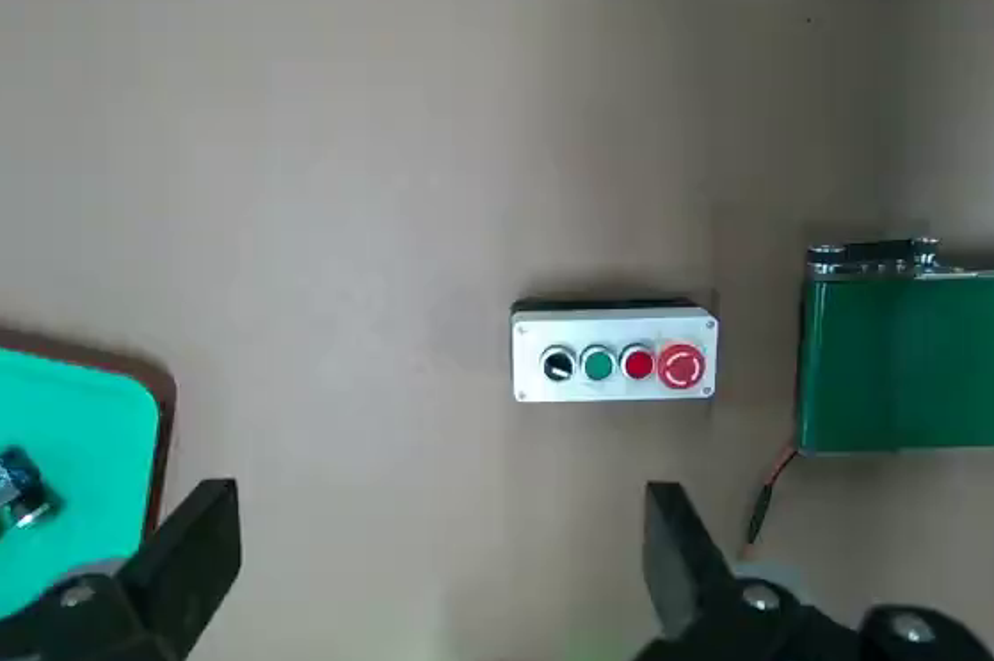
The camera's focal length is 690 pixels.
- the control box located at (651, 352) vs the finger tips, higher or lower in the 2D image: higher
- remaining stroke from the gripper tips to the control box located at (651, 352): 40.9 cm
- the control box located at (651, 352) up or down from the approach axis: down
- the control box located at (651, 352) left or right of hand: right
